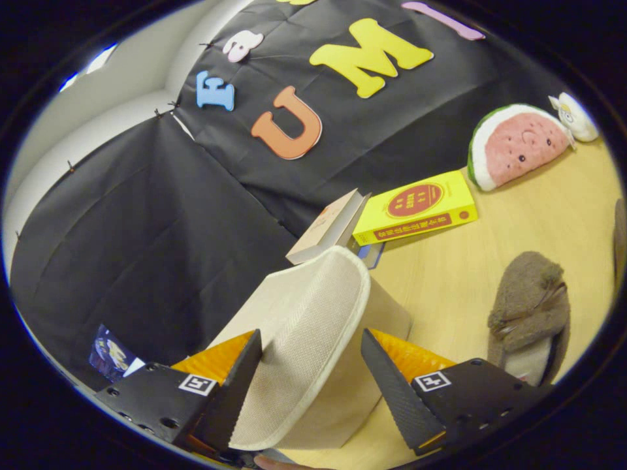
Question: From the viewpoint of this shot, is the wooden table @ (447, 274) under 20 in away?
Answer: yes

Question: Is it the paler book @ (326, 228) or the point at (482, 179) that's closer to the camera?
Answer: the point at (482, 179)

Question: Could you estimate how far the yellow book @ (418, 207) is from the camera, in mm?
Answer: 386 mm

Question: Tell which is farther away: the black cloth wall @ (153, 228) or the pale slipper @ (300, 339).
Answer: the black cloth wall

